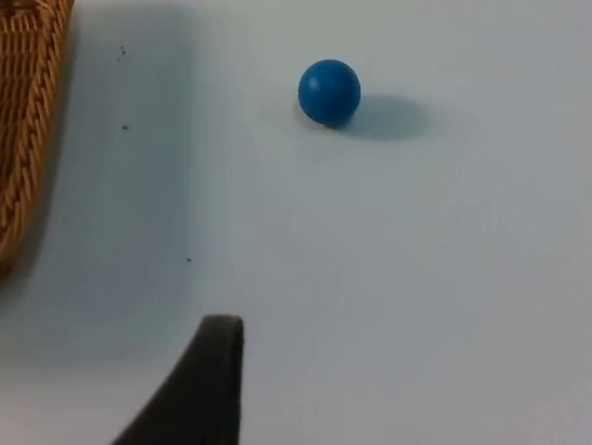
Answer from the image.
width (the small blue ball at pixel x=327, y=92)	43 mm
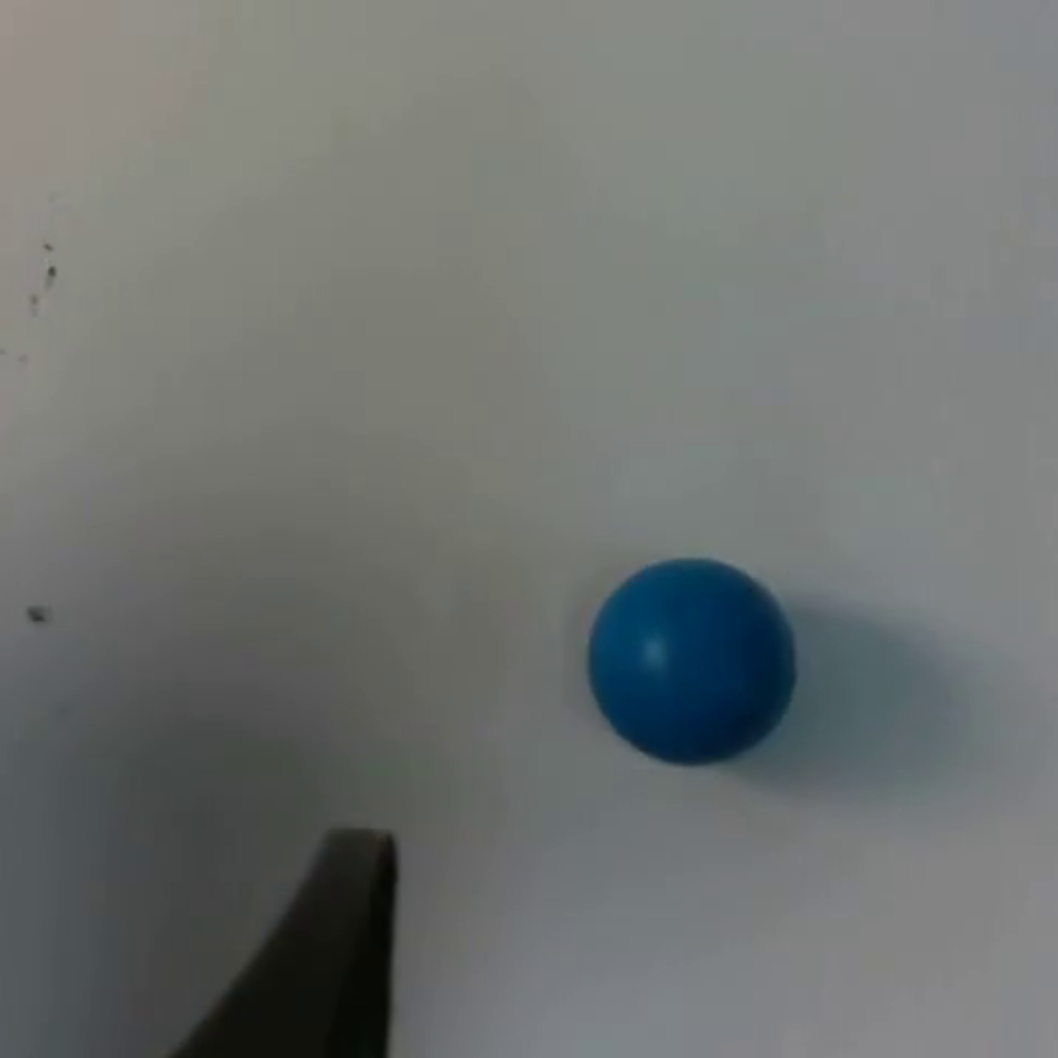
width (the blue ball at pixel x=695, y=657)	40 mm
